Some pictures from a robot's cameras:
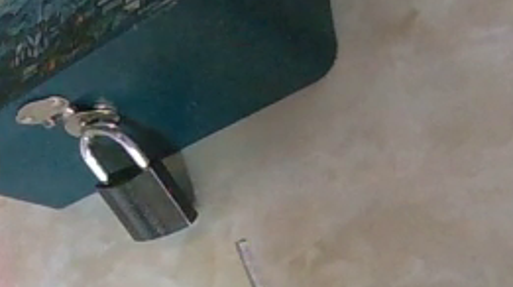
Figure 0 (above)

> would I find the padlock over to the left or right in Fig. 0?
left
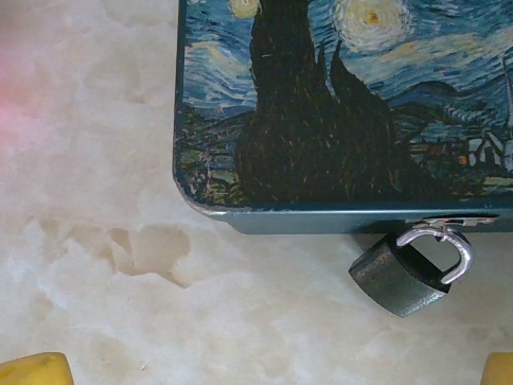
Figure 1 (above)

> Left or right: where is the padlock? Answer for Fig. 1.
right
